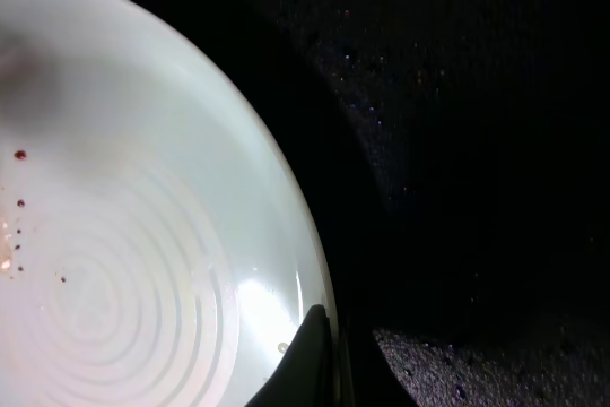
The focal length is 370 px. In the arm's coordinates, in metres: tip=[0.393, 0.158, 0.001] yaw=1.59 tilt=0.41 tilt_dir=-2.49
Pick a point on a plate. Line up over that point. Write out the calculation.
Plate: at (120, 226)
Spot straight below the gripper: (329, 336)
Error right in the image ≈ -0.071 m
Error up in the image ≈ 0.024 m
Image right, in the arm's axes = (cos(yaw), sin(yaw)) = (cos(1.59), sin(1.59)) = (-0.019, 1.000)
Image up, in the arm's axes = (-sin(yaw), cos(yaw)) = (-1.000, -0.019)
Move = error right × image right + error up × image up = -0.071 × (-0.019, 1.000) + 0.024 × (-1.000, -0.019) = (-0.023, -0.071) m
Goal = tip + move = (0.393, 0.158) + (-0.023, -0.071) = (0.370, 0.087) m
Distance to move = √((-0.023)² + (-0.071)²) = 0.075 m
Lined up before moving (within 0.02 m)? 0.075 ≥ 0.02, so no
